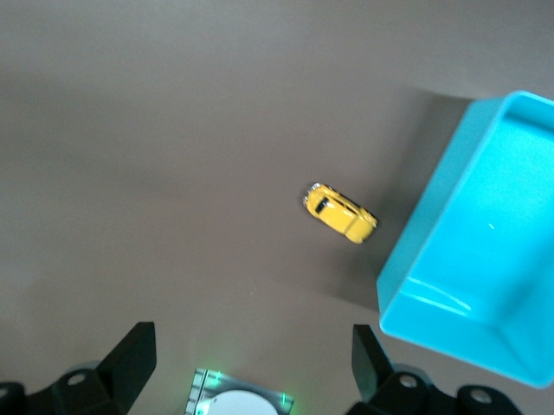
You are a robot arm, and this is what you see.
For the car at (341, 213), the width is 4.7 cm.
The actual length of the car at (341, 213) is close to 10.8 cm.
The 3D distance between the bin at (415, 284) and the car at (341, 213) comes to 18.1 cm.
